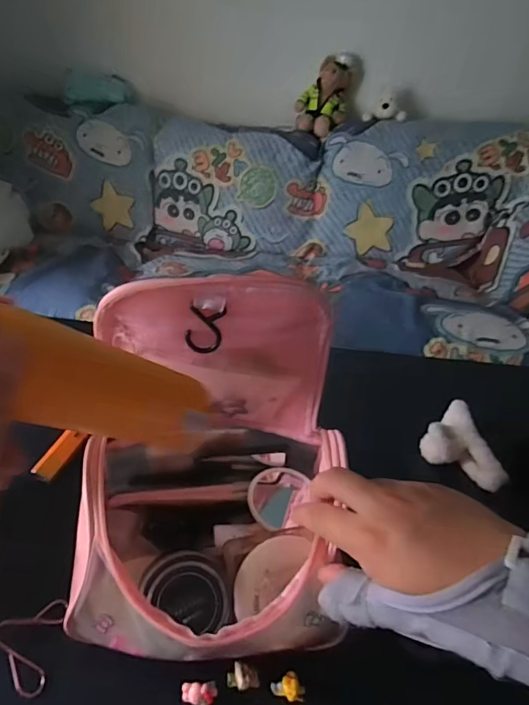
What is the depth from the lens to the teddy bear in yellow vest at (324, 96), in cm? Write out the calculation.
Opposite edges: (347, 53), (308, 132)
Physical size parallel to the image plane ~ 29.8 cm
Size in pixels = sqrt((347 - 308)**2 + (132 - 53)**2) = 88 px
Focal length ~ 470 px
Distance = focal length * physical size / size in pixels = 470 * 29.8 / 88 = 159.2 cm
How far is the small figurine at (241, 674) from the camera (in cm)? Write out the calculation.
Opposite edges: (226, 677), (258, 677)
Physical size parallel to the image plane ~ 2.5 cm
Size in pixels = 258 - 226 = 32 px
Distance = focal length * physical size / size in pixels = 470 * 2.5 / 32 = 36.7 cm
